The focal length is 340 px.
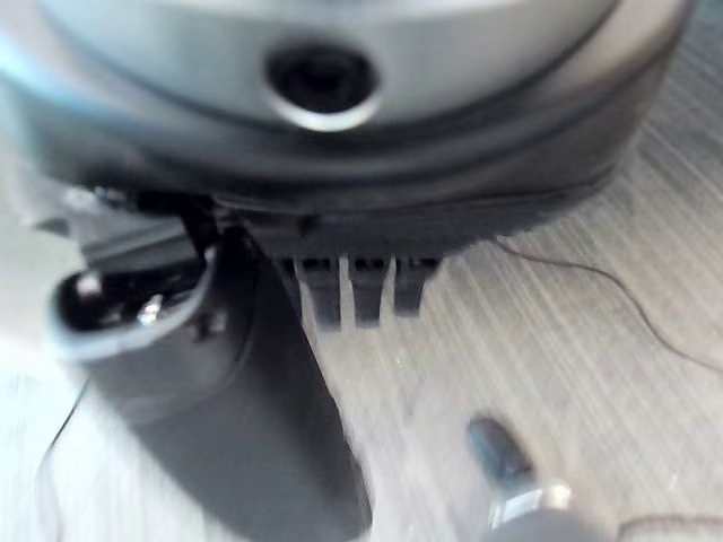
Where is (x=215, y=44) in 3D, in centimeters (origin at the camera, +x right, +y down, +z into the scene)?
(-1.6, -2.7, 3.9)

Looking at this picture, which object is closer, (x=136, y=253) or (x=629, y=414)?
(x=136, y=253)

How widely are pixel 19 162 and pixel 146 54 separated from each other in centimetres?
2.7

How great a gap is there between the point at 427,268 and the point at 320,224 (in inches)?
3.29

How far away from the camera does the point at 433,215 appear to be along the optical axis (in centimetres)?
6.9

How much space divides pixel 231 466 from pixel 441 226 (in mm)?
63

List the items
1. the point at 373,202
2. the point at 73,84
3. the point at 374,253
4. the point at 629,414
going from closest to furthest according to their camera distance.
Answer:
the point at 73,84 < the point at 373,202 < the point at 374,253 < the point at 629,414

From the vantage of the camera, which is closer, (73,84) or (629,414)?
(73,84)

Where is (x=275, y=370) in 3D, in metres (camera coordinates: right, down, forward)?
(-0.016, 0.016, 0.063)

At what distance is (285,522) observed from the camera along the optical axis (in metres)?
0.072

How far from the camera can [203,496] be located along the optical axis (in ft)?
0.211

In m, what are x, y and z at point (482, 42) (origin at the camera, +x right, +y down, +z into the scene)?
(0.015, -0.030, 0.042)

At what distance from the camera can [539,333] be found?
618 millimetres

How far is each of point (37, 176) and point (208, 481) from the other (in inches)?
2.27

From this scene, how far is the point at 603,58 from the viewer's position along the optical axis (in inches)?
1.79

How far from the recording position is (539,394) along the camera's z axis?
1.927 feet

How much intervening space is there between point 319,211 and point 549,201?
4.4 cm

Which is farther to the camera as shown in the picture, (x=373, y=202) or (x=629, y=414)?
(x=629, y=414)

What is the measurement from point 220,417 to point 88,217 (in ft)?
0.122

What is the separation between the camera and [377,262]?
13.7cm

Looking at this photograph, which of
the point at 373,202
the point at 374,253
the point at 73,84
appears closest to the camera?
the point at 73,84

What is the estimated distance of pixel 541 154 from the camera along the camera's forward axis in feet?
0.174

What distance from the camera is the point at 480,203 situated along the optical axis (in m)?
0.065
